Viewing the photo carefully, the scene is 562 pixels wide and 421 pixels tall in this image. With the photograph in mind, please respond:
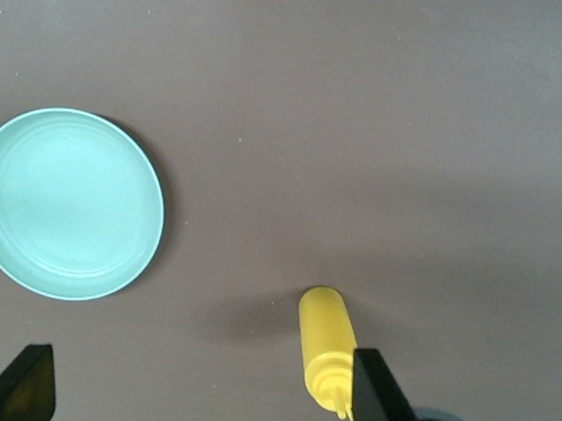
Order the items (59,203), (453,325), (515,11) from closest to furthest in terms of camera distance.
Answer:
(515,11), (59,203), (453,325)

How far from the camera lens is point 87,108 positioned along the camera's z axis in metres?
0.487

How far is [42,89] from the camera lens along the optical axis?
0.483 meters

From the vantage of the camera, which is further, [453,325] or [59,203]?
[453,325]

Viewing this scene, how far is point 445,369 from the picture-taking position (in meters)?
0.562

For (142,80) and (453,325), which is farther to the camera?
(453,325)

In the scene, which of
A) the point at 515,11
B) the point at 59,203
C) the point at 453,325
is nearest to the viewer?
the point at 515,11

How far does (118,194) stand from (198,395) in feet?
0.798

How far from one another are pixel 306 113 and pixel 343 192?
3.40 inches

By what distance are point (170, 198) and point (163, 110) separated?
8.9 cm

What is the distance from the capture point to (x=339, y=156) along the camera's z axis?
50.2 cm

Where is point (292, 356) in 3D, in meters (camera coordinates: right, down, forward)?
(0.011, 0.156, 0.560)

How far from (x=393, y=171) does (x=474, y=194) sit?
0.083m

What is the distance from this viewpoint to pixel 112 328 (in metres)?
0.553

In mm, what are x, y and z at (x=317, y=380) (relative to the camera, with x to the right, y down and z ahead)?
(25, 121, 374)

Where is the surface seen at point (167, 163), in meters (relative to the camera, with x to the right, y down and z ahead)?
(-0.115, -0.048, 0.503)

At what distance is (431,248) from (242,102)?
9.39 inches

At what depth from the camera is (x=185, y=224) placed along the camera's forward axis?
1.707 ft

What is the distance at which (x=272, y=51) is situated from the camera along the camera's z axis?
1.558 ft

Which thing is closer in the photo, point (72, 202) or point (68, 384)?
point (72, 202)

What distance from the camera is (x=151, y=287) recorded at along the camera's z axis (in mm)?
539

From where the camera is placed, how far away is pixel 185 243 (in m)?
0.526

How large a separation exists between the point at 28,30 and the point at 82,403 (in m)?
0.412
